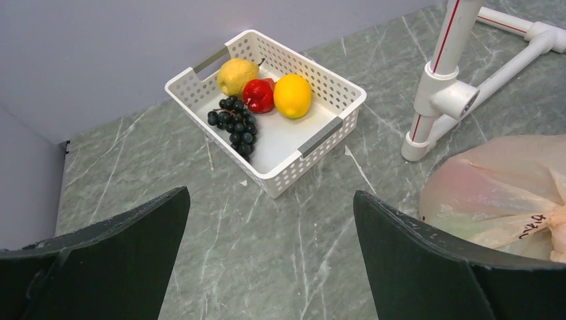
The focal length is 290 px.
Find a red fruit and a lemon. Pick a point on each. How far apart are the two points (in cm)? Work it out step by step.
Red fruit: at (259, 95), depth ≈ 51.1 cm
Lemon: at (235, 75), depth ≈ 53.0 cm
Offset in the image plane ≈ 6.2 cm
Depth offset = 53.0 - 51.1 = 1.9 cm
Distance = sqrt(offset in the image plane^2 + depth offset^2) = sqrt(6.2^2 + 1.9^2) = 6.5 cm
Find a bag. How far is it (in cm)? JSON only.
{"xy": [494, 193], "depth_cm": 29.6}
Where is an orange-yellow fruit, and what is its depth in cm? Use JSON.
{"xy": [293, 95], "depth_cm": 49.0}
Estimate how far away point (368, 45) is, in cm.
61.4
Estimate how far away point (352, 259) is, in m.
0.382
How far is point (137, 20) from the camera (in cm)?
48.6
